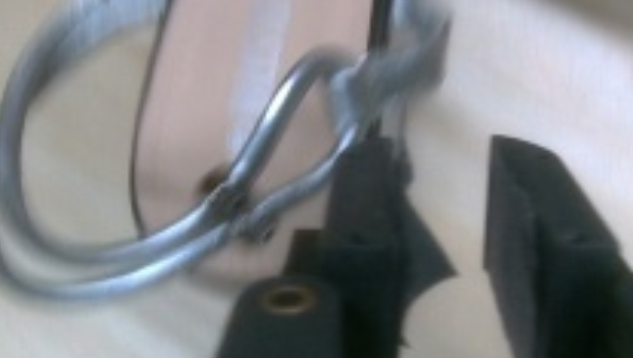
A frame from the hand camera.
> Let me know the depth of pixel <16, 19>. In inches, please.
8.1
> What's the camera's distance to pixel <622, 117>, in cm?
16.8
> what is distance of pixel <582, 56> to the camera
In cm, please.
17.0
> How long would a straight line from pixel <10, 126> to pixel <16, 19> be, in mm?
50
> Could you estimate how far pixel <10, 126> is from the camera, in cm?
17.3
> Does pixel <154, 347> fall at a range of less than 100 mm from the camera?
no
